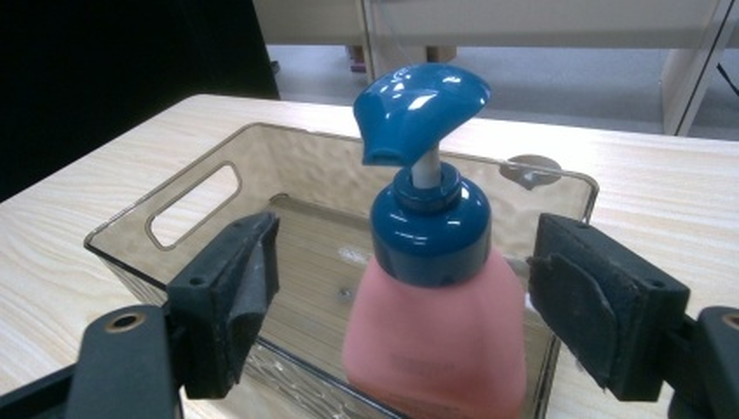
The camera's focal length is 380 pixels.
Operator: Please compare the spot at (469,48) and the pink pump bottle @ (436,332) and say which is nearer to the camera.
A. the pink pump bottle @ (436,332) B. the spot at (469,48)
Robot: A. the pink pump bottle @ (436,332)
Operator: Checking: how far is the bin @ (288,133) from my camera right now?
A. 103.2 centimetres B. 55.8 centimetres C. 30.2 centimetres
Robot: C. 30.2 centimetres
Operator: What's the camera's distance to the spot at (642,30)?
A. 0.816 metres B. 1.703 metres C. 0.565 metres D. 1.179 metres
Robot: D. 1.179 metres
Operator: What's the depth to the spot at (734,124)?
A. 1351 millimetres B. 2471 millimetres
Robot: A. 1351 millimetres
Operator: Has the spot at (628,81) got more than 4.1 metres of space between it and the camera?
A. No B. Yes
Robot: A. No
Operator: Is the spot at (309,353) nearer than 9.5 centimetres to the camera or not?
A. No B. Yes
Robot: A. No
